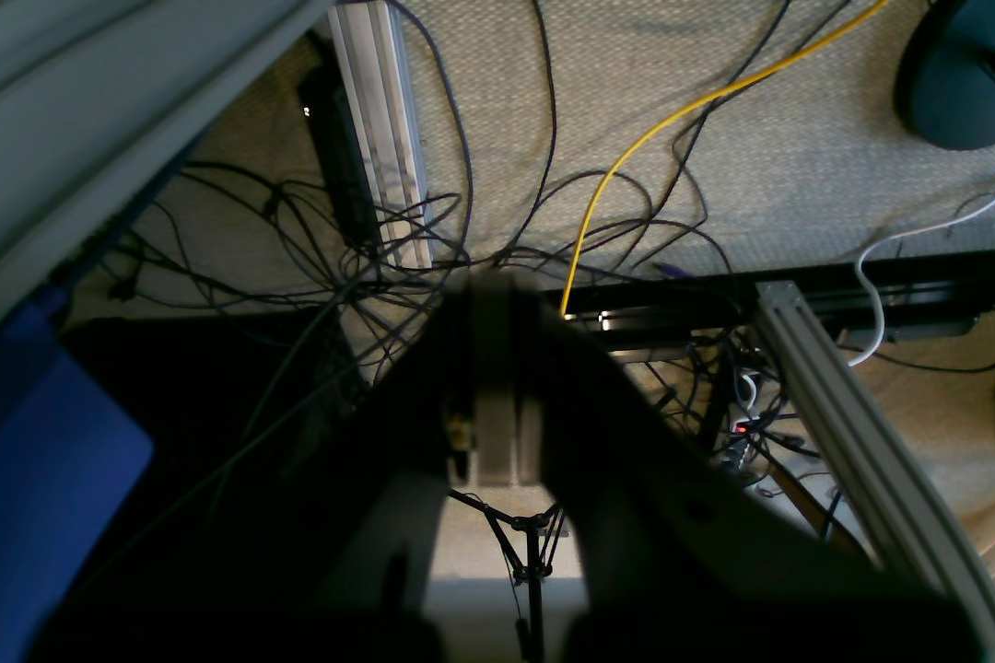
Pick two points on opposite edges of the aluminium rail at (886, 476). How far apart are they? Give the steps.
True span: about 8.7 cm
Endpoints: (847, 501), (914, 459)
Span in pixels = sqrt((914 - 847)^2 + (501 - 459)^2) = 79 px
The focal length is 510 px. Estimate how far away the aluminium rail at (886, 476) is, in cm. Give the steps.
Distance from the camera = focal length * true span / span in pixels = 510 * 8.7 / 79 = 56.2 cm
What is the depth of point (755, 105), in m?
0.604
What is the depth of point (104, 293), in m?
0.794
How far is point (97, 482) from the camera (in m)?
0.127
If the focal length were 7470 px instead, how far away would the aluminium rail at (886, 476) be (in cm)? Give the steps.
Distance from the camera = focal length * true span / span in pixels = 7470 * 8.7 / 79 = 822.6 cm
